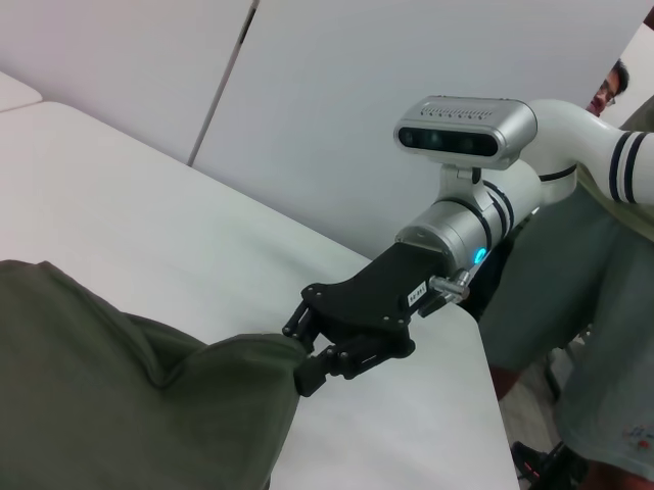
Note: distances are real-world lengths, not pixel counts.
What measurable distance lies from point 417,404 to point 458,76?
382 mm

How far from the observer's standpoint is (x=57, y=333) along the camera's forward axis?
15.87 inches

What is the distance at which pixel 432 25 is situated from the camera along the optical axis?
0.696m

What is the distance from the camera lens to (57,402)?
36.5 cm

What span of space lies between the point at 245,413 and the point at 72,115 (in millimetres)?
505

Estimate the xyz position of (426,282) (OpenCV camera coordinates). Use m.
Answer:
(0.069, 0.021, 0.401)

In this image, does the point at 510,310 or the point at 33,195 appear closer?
the point at 33,195

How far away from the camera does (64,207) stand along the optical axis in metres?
0.554

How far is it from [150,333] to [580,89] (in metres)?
0.548

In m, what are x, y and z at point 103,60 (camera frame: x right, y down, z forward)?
(-0.256, -0.224, 0.746)

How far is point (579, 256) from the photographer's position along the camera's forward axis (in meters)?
0.998

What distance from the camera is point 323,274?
685 mm

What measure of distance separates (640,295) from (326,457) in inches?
25.92

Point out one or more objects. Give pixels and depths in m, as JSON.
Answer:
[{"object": "shirt", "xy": [134, 399], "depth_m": 0.391}, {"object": "person", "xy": [603, 307], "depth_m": 0.967}]

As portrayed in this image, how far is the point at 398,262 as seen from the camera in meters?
0.416

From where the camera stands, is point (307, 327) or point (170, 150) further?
point (170, 150)

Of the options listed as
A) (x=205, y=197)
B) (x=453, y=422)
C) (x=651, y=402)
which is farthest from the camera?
(x=651, y=402)

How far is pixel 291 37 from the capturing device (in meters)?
0.715
